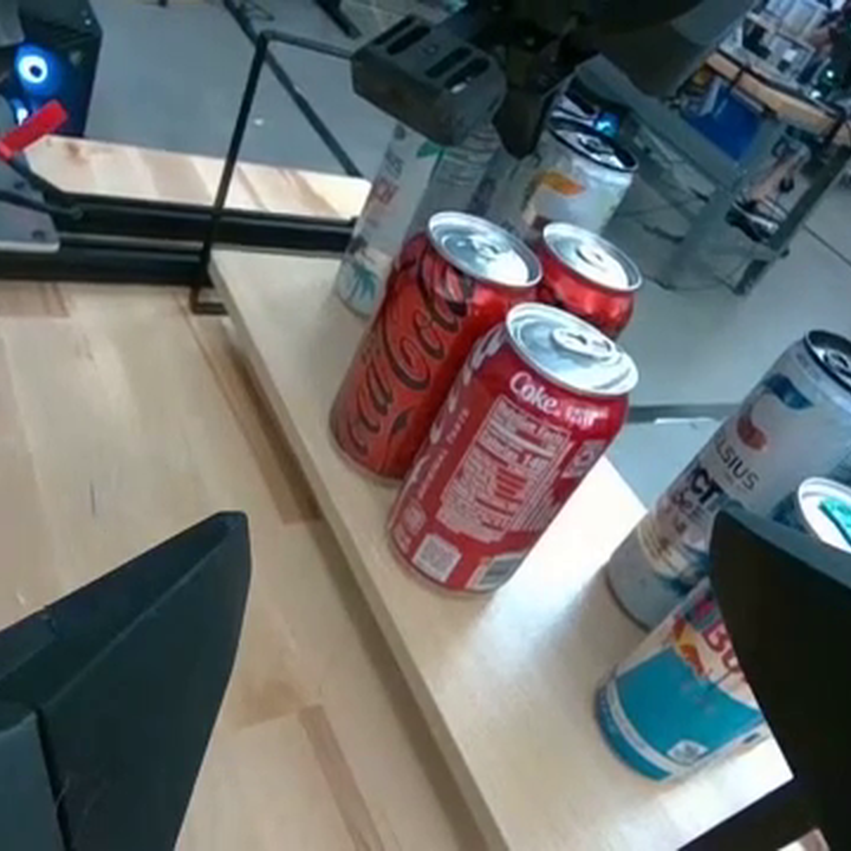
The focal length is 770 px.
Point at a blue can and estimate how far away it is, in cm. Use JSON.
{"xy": [679, 717], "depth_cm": 29.5}
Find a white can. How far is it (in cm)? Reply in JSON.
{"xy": [821, 424], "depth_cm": 30.0}
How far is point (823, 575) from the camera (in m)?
0.082
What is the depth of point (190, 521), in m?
0.377
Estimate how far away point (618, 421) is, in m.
0.293
